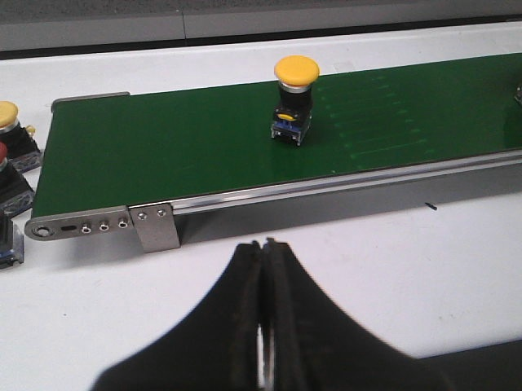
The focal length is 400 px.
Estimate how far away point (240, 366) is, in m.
0.062
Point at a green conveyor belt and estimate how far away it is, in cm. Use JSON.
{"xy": [134, 150], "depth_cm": 37.3}
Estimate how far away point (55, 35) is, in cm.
57.4
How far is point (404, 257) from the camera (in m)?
0.382
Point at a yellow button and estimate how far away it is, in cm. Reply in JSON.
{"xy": [298, 71], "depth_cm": 33.2}
